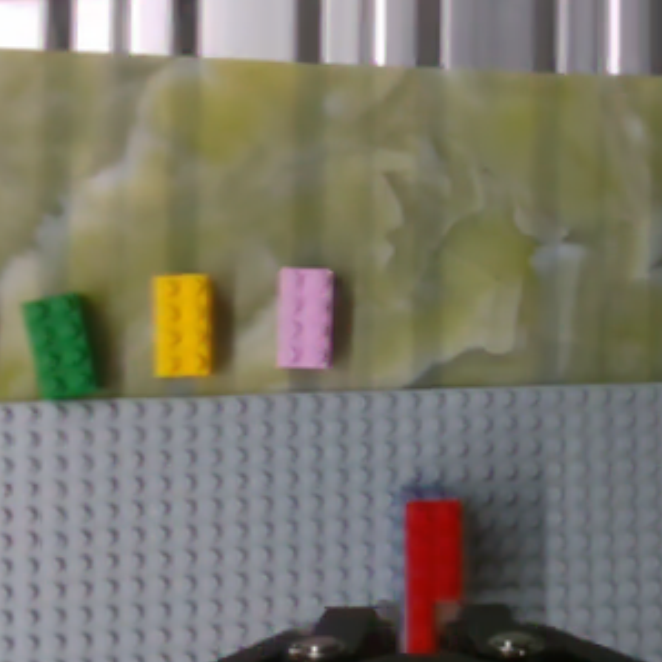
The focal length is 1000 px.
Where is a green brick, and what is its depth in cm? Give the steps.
Pixel: (65, 345)
Opposite edges: (53, 295), (71, 398)
Size in the image = √((71 - 53)² + (398 - 295)²) = 105 px
True size ≈ 3.2 cm
Distance from the camera = focal length × true size / size in the image = 1000 × 3.2 / 105 = 30.5 cm
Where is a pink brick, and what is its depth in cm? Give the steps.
Pixel: (303, 316)
Opposite edges: (305, 269), (305, 367)
Size in the image = 367 - 269 = 98 px
True size ≈ 3.1 cm
Distance from the camera = focal length × true size / size in the image = 1000 × 3.1 / 98 = 31.6 cm
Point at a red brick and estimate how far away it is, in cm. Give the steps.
Pixel: (432, 569)
Opposite edges: (404, 575), (464, 576)
Size in the image = √((464 - 404)² + (576 - 575)²) = 60 px
True size ≈ 1.7 cm
Distance from the camera = focal length × true size / size in the image = 1000 × 1.7 / 60 = 28.3 cm
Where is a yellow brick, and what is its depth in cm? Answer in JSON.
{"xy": [183, 323], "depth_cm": 31.3}
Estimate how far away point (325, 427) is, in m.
0.324
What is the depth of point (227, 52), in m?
0.328
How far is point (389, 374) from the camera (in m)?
0.328
